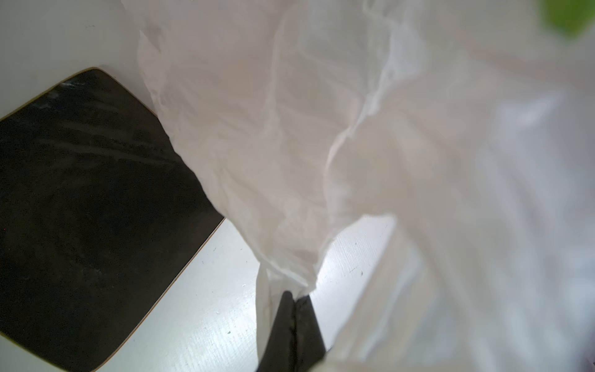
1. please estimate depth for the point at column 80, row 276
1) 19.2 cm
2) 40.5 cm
1
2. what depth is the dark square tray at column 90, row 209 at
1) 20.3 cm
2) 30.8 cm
1
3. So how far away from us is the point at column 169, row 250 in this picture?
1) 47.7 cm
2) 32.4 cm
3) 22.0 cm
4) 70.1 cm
3
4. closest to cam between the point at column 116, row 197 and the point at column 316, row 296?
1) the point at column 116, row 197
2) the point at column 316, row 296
1
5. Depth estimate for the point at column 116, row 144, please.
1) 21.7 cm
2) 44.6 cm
1
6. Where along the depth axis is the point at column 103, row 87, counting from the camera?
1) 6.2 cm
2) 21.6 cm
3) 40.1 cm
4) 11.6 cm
2
